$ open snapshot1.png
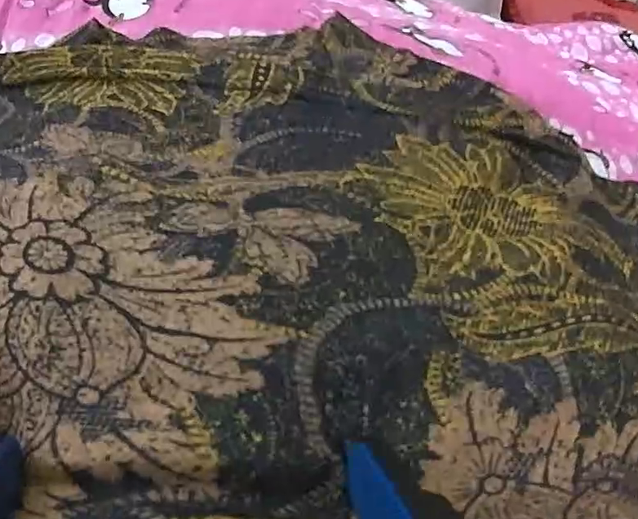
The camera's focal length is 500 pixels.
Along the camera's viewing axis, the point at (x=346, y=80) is 0.228 m out.
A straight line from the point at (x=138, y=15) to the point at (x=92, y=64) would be 0.077 m long.
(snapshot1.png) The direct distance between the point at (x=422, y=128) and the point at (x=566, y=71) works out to 0.246 m.
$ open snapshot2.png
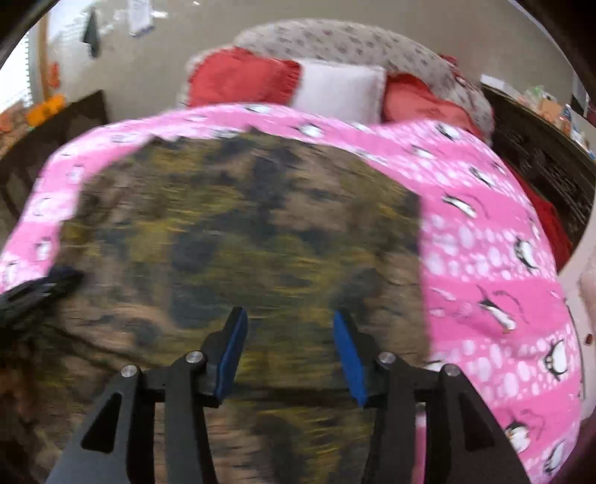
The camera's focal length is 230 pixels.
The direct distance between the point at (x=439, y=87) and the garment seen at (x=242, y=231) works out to 0.941 m.
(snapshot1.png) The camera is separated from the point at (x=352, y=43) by 0.249 m.
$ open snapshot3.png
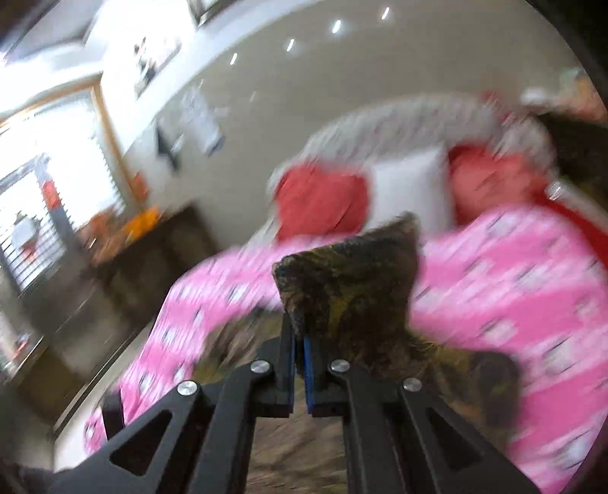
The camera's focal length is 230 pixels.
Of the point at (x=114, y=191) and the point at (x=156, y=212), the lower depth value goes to the point at (x=156, y=212).
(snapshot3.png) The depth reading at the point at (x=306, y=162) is 0.927 m.
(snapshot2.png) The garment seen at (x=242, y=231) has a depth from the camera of 0.178 m.
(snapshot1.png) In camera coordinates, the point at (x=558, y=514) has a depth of 0.108 m.
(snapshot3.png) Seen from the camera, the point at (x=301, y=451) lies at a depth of 0.204 m.
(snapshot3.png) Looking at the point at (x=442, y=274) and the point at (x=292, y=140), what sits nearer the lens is the point at (x=442, y=274).
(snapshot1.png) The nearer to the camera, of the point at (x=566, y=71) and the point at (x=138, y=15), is the point at (x=138, y=15).
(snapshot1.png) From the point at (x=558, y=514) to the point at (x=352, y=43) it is 0.230 m.
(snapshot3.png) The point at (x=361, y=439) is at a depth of 0.044 m.
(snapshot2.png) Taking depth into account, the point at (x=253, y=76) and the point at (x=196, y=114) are 0.364 m apart.
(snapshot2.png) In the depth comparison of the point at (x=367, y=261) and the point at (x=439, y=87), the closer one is the point at (x=367, y=261).
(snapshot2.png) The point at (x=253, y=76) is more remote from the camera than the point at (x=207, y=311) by 0.387 m.
